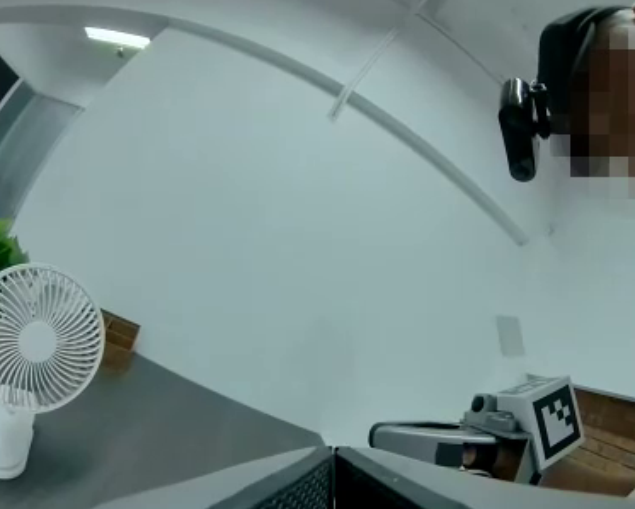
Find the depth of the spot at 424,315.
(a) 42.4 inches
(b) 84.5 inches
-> a
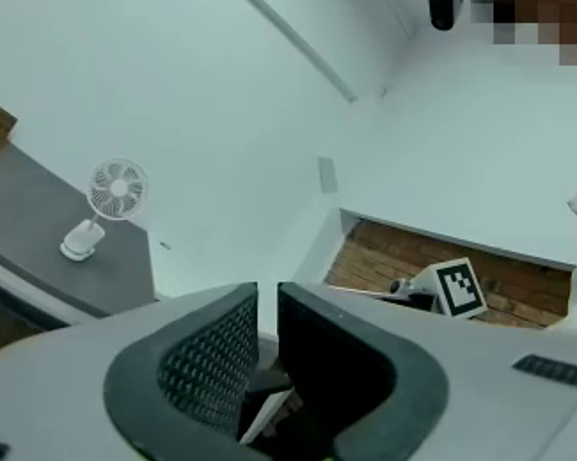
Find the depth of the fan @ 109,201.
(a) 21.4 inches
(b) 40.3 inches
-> a
